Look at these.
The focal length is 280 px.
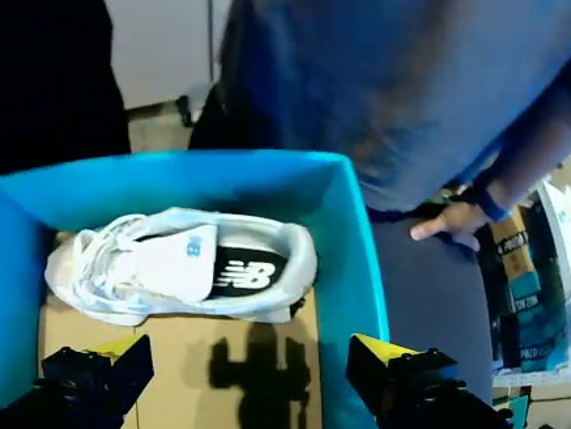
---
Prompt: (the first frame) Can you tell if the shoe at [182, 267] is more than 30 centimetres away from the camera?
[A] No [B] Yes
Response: A

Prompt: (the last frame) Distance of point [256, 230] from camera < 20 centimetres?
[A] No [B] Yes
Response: A

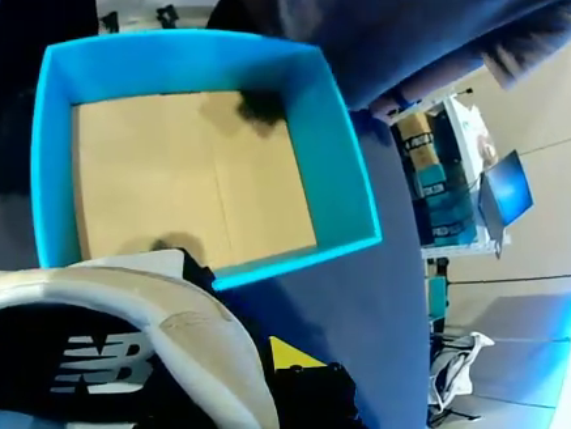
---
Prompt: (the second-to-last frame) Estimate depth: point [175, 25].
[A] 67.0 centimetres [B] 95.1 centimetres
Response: B

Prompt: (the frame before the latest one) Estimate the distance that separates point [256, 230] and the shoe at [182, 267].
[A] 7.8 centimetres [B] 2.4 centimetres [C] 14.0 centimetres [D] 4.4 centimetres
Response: A

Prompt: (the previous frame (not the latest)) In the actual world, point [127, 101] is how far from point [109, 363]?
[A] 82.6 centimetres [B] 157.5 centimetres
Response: B

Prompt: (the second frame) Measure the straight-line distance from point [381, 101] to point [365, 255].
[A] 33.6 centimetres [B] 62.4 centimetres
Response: A

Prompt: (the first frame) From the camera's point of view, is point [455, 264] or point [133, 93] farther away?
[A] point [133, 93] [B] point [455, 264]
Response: A

